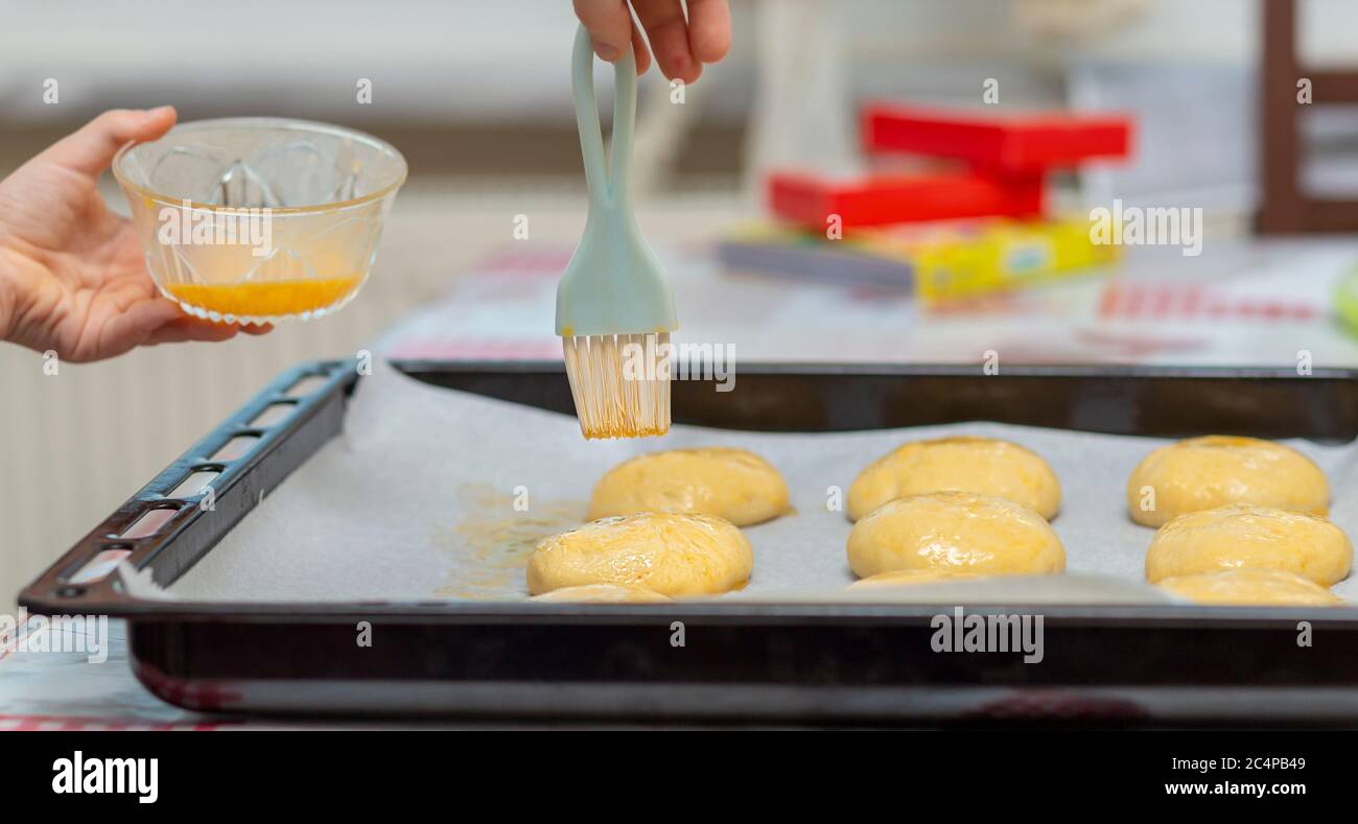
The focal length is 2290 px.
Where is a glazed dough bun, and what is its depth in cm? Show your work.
Pixel: (646, 556)
Edge pixels: (529, 558), (751, 552)
Size in the image = √((751 - 529)² + (558 - 552)²) = 222 px
Real size ≈ 9.2 cm
Distance from the camera = focal length × real size / size in the image = 2290 × 9.2 / 222 = 94.9 cm
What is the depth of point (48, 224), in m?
1.03
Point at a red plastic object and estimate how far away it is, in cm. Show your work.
Pixel: (902, 197)
Edge pixels: (769, 199), (1040, 194)
Size in the image = √((1040 - 769)² + (199 - 194)²) = 271 px
Real size ≈ 17.4 cm
Distance from the camera = focal length × real size / size in the image = 2290 × 17.4 / 271 = 147.0 cm
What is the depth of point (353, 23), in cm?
202.4
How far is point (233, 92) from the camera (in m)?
2.03
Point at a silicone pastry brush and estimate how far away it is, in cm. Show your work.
Pixel: (614, 277)
Edge pixels: (582, 28), (623, 436)
Size in the image = √((623 - 582)² + (436 - 28)²) = 410 px
Real size ≈ 16.3 cm
Distance from the camera = focal length × real size / size in the image = 2290 × 16.3 / 410 = 91.0 cm
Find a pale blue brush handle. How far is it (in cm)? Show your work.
Pixel: (592, 132)
Edge pixels: (583, 26), (612, 208)
Size in the image = √((612 - 583)² + (208 - 26)²) = 184 px
Real size ≈ 7.1 cm
Distance from the camera = focal length × real size / size in the image = 2290 × 7.1 / 184 = 88.4 cm
